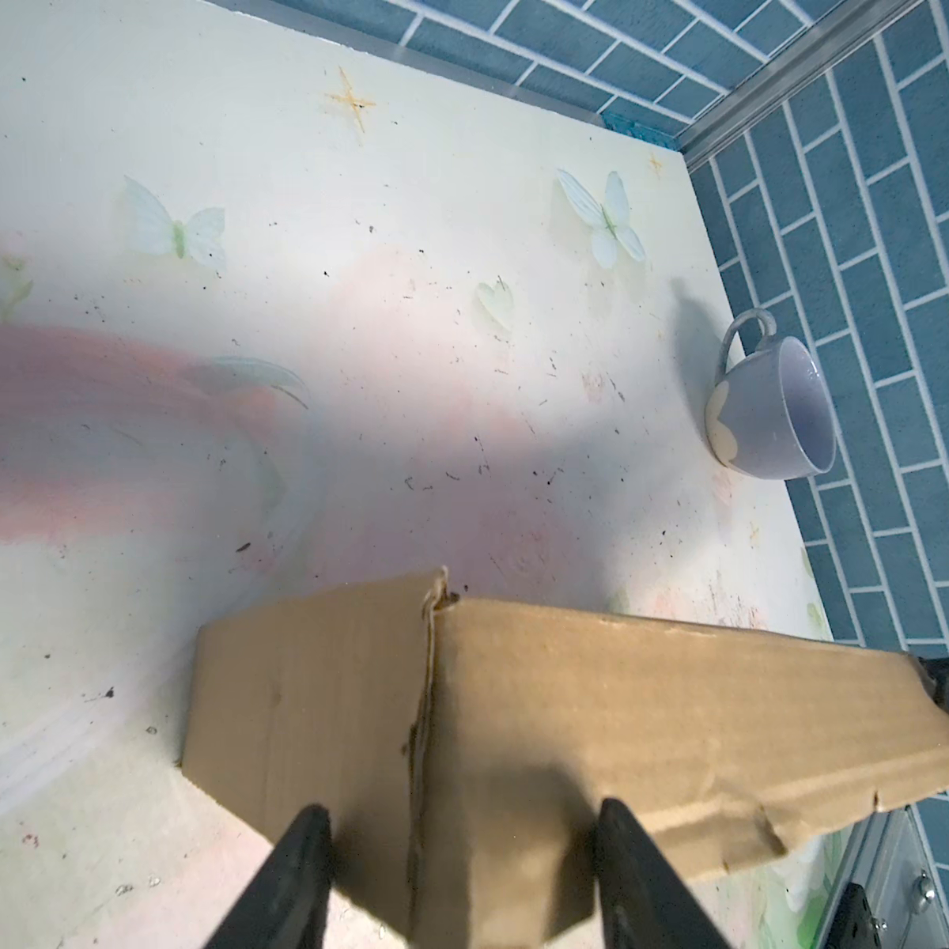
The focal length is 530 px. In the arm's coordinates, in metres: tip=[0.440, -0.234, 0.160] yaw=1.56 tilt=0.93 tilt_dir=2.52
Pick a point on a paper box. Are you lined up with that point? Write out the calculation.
Paper box: pixel (406, 703)
Where the gripper would land if lowered vertically: (452, 827)
Error right in the image ≈ -0.013 m
Error up in the image ≈ 0.021 m
Image right, in the arm's axes = (cos(yaw), sin(yaw)) = (cos(1.56), sin(1.56)) = (0.011, 1.000)
Image up, in the arm's axes = (-sin(yaw), cos(yaw)) = (-1.000, 0.011)
Move = error right × image right + error up × image up = -0.013 × (0.011, 1.000) + 0.021 × (-1.000, 0.011) = (-0.021, -0.013) m
Target = tip + move = (0.440, -0.234) + (-0.021, -0.013) = (0.419, -0.247) m
Length of the move = √((-0.021)² + (-0.013)²) = 0.025 m
Lined up (within 0.02 m)? 0.025 ≥ 0.02, so no
